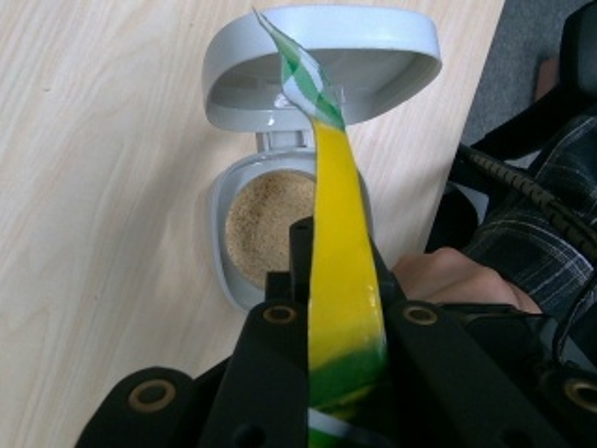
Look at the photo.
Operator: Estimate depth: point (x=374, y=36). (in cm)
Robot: That's 10.3 cm.
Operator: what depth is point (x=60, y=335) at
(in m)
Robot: Estimated at 0.244 m.
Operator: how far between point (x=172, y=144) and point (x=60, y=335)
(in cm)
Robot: Around 13.7 cm.
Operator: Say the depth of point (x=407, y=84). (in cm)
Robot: It's roughly 13.9 cm from the lens.
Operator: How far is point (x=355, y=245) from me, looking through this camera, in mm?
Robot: Approximately 83 mm.
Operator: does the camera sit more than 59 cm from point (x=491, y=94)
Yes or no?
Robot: yes
